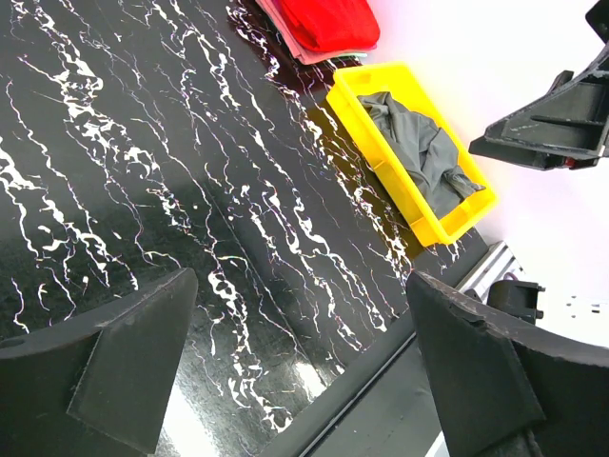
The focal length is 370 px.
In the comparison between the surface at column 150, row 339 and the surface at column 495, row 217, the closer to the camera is the surface at column 150, row 339.
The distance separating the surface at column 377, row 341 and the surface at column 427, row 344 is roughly 0.443 metres.
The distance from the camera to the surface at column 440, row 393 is 0.117 metres.
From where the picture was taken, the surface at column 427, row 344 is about 0.129 metres away.
